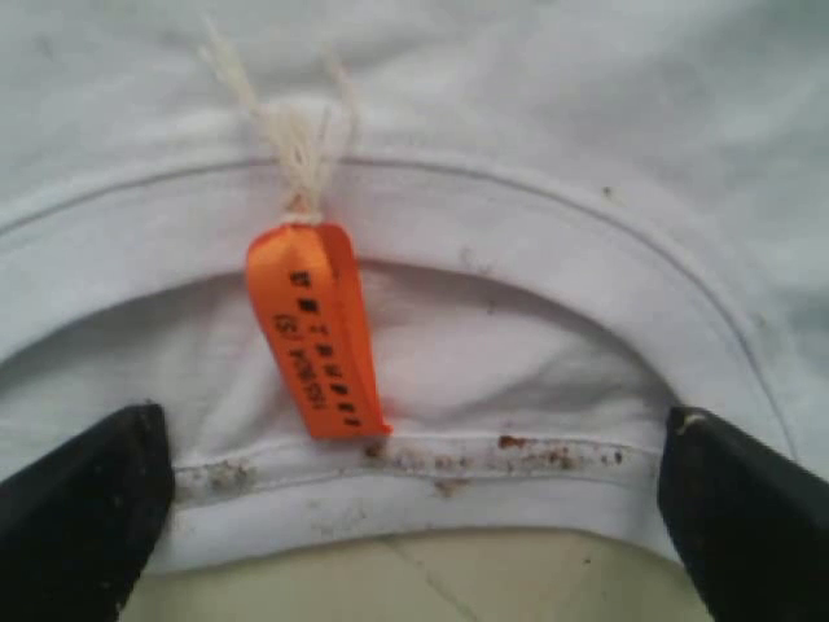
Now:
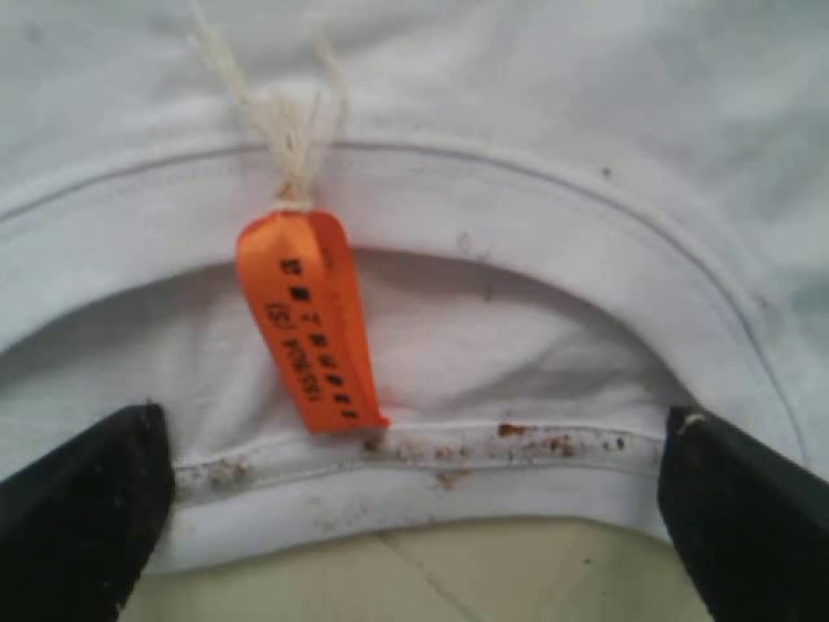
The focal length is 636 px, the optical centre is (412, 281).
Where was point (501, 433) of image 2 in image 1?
[502, 444]
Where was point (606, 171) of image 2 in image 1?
[607, 190]
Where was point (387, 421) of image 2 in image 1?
[390, 430]
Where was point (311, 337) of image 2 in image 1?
[317, 347]
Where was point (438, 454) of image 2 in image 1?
[438, 463]
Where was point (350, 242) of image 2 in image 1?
[356, 255]
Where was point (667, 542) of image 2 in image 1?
[665, 550]
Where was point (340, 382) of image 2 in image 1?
[344, 391]
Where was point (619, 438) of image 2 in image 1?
[617, 452]
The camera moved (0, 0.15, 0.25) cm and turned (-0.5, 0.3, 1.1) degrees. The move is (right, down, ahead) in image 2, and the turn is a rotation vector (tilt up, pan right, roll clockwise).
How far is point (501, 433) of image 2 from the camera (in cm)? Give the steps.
Same point in image 1: (502, 444)
Lens distortion: small
With the camera's turn undone = (502, 444) rotated by (0.5, -0.3, -1.1) degrees = (501, 436)
Shift in y = 436 - 433 = 3 px, too small to triangulate
Depth by eye ≈ 13.4 cm
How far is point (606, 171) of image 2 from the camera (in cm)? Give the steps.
Same point in image 1: (607, 190)
Lens distortion: small
With the camera's turn undone = (607, 190) rotated by (0.5, -0.3, -1.1) degrees = (602, 181)
Shift in y = 181 - 171 = 10 px
Pixels from centre = 181 - 281 = -100 px
Depth = (focal length · move down - pixels from centre · move ahead) / shift = (636 · 0.15 - (-100) · 0.25) / 10 = (95.4 - (-25)) / 10 = 120.4 / 10 = 12.0 cm
